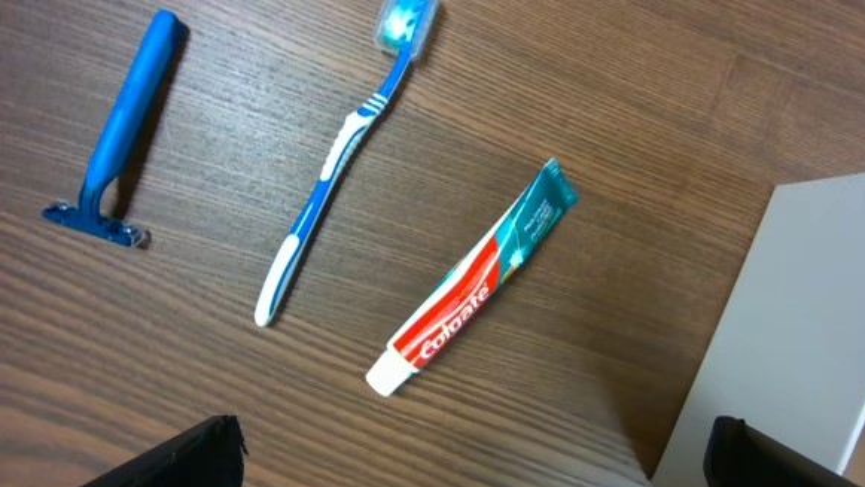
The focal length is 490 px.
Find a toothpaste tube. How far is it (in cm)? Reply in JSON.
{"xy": [469, 283], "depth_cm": 23.7}
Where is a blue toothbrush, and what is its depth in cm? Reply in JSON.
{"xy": [331, 174], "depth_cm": 23.7}
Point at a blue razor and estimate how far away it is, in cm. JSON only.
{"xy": [113, 142], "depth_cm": 21.9}
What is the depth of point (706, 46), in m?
0.26
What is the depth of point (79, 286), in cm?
23.5
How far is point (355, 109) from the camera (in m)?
0.24
